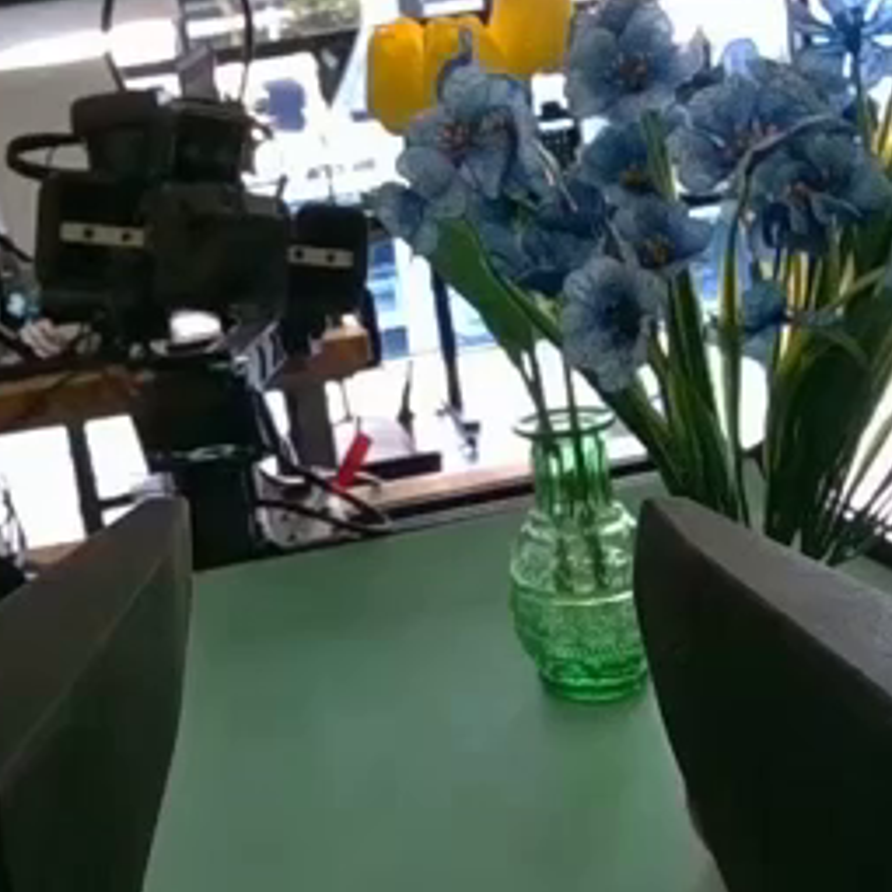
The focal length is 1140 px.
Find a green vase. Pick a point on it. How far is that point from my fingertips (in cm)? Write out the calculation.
Where the fingertips would meet: at (447, 558), depth ≈ 10.9 cm
Green vase: at (568, 554), depth ≈ 52.7 cm
Ahead = object depth - fingertip depth = 52.7 - 10.9 = 41.8 cm
Right of the fingertips ≈ 9.7 cm
Down from the fingertips ≈ 6.9 cm
Straight-line distance = √(ahead² + right² + down²) = √(41.8² + 9.7² + 6.9²) = 43.5 cm
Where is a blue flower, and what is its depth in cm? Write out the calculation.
Location: (613, 292)
Opposite edges: (586, 372), (626, 264)
Span in the image = √((626 - 586)² + (372 - 264)²) = 115 px
Actual span ≈ 2.8 cm
Distance from the camera = focal length · actual span / span in the image = 1140 · 2.8 / 115 = 27.8 cm
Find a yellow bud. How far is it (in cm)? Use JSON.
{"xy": [529, 26], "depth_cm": 43.2}
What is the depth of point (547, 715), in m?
0.529
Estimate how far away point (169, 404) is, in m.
0.727
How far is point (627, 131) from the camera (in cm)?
28.2
